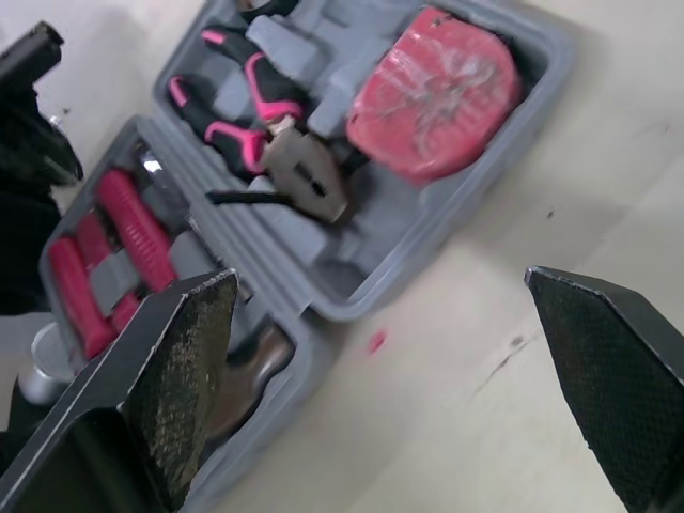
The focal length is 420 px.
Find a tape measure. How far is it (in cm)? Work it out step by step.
Location: (429, 90)
Edges: (388, 165), (487, 31)
Size in pixels = sqrt((487 - 388)^2 + (165 - 31)^2) = 167 px
Actual size ≈ 5.4 cm
Depth = focal length * actual size / size in pixels = 420 * 5.4 / 167 = 13.6 cm
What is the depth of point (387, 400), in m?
0.153
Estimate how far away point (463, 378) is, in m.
0.139
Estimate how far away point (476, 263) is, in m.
0.143
